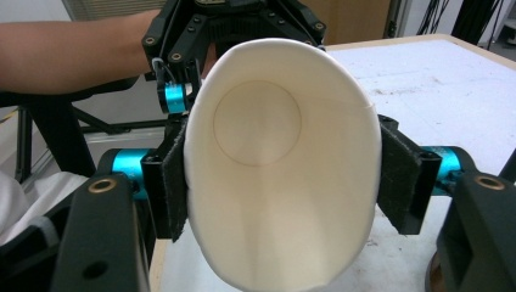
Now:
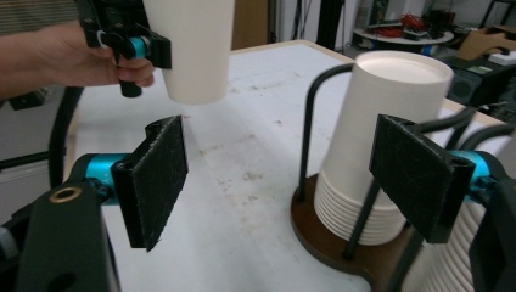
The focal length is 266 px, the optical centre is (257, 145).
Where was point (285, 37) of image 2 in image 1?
[408, 28]
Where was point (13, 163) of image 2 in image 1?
[139, 126]
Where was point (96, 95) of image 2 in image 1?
hidden
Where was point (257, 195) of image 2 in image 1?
[377, 237]
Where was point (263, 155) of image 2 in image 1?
hidden
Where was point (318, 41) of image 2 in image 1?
[455, 35]
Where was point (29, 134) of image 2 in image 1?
[152, 103]
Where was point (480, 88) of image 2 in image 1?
out of view
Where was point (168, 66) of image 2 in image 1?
moved
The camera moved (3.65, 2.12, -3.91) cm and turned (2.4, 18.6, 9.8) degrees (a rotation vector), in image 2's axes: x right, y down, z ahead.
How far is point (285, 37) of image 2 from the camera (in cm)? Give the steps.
Same point in image 1: (408, 28)
Lens distortion: small
With the camera's turn undone = (408, 28) rotated by (-2.4, -18.6, -9.8) degrees = (290, 38)
Disparity in x = 290 - 285 = 5 px, too small to triangulate
Depth ~ 202.8 cm
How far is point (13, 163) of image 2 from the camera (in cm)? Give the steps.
Same point in image 1: (139, 126)
Lens distortion: small
With the camera's turn undone = (139, 126) rotated by (-2.4, -18.6, -9.8) degrees = (13, 168)
Disparity in y = 168 - 163 = 5 px, too small to triangulate
Depth ~ 149.3 cm
